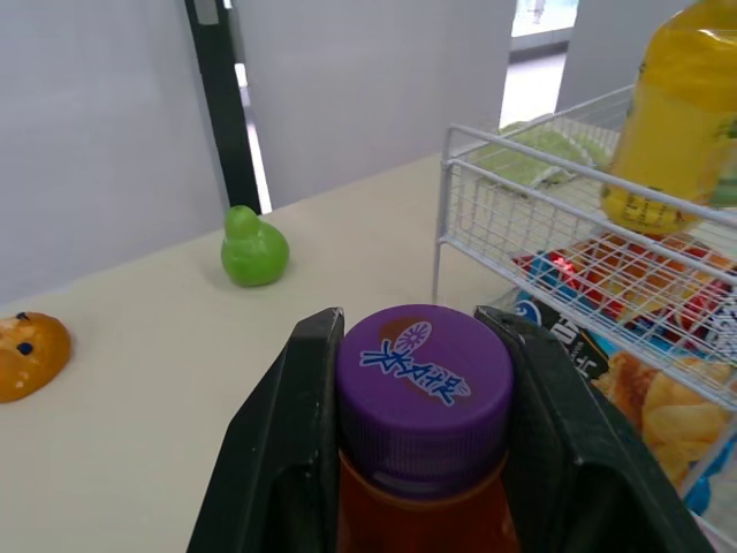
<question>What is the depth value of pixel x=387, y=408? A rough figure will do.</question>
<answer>roughly 3 inches</answer>
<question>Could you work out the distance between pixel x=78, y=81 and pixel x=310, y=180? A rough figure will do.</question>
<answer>roughly 15 inches</answer>
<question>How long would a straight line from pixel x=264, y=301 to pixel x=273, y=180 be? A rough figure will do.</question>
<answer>roughly 15 inches</answer>
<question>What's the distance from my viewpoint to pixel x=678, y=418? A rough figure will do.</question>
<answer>roughly 10 inches</answer>
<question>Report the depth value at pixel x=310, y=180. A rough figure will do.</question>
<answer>roughly 33 inches</answer>
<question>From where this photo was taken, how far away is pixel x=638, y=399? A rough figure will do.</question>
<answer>roughly 11 inches</answer>
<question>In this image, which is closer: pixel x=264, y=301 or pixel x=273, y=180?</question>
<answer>pixel x=264, y=301</answer>
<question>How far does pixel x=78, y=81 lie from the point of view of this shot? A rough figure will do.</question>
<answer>roughly 22 inches</answer>
